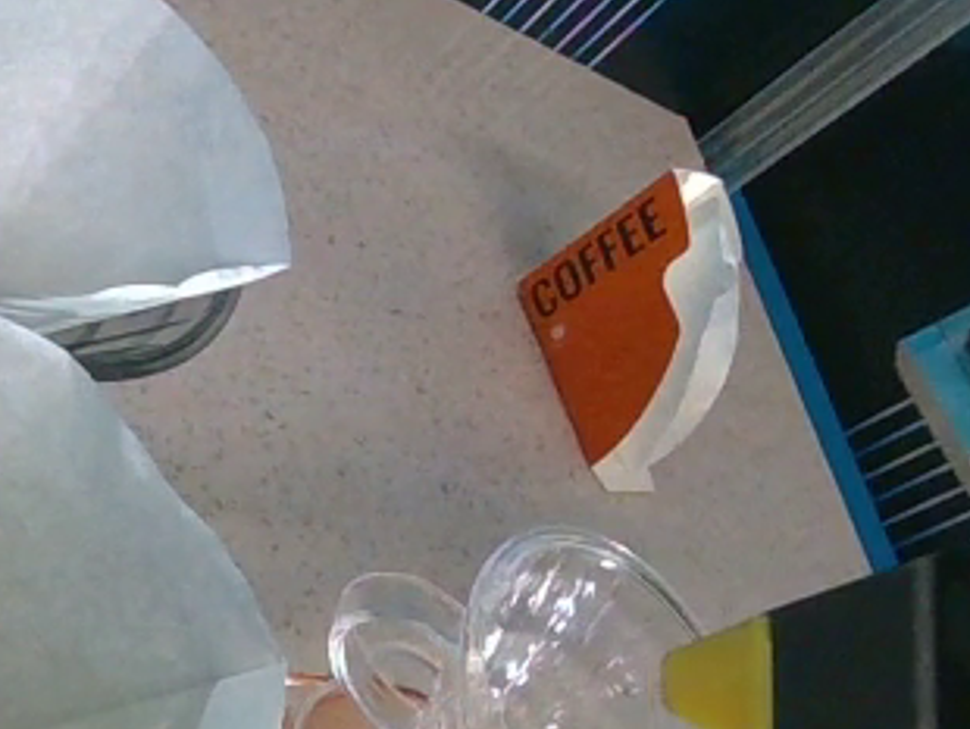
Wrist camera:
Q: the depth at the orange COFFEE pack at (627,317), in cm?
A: I'd estimate 62.1 cm.
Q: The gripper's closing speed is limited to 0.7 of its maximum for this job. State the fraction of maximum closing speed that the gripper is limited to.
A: The gripper is limited to 0.7 of its maximum closing speed.
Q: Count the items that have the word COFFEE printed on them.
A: There is one item with the word COFFEE printed on it.
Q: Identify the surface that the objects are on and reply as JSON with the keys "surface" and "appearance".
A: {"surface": "tabletop", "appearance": "beige-grey with small dark speckles"}
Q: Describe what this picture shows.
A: A speckled tabletop holds an orange and white item, a clear vessel with a loop handle, and white papery objects at the left, with a yellow-tipped gripper at the lower right.
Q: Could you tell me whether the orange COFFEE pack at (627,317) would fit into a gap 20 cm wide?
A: Yep.
